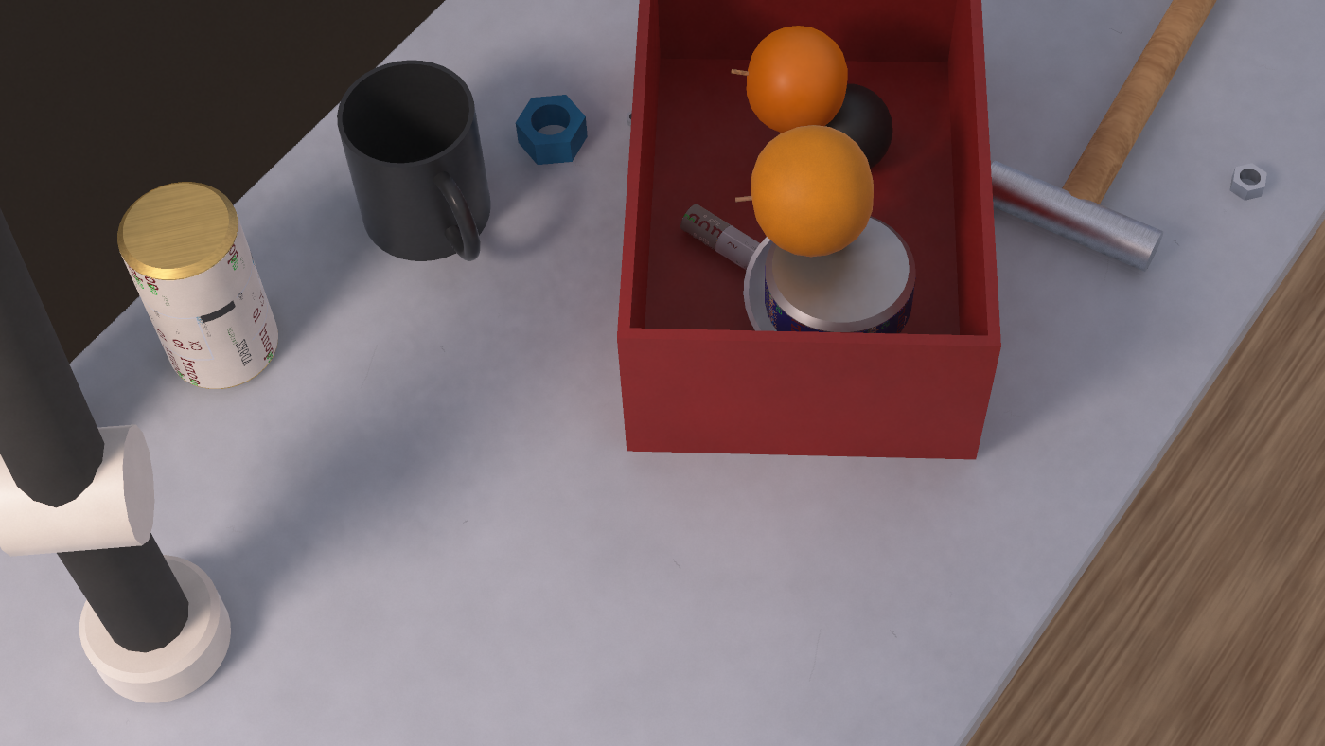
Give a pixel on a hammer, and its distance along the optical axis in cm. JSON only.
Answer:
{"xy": [1107, 153], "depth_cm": 119.3}

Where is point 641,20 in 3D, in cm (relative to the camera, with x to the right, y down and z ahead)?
(-1.2, -20.6, 113.5)

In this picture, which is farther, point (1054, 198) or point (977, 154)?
point (1054, 198)

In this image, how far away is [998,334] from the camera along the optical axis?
1.014m

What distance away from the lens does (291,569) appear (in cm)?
108.7

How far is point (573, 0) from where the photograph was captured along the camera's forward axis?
1.306 m

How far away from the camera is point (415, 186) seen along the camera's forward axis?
3.714 feet

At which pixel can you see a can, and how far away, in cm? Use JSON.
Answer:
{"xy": [843, 286], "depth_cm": 108.8}

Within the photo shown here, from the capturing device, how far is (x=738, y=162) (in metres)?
1.226

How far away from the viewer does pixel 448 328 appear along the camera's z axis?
1.169 meters

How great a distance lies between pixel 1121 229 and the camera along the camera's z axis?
1.162m

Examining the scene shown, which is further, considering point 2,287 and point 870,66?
point 870,66

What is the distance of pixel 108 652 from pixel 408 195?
1.019 ft

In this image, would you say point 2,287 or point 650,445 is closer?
point 2,287

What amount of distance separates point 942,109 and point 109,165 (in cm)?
72.8

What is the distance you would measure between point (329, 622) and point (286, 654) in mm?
29

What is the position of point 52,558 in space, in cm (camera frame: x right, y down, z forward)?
(-34.3, 10.4, 109.5)

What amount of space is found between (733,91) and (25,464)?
0.557m

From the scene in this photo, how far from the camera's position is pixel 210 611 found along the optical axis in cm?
103.6
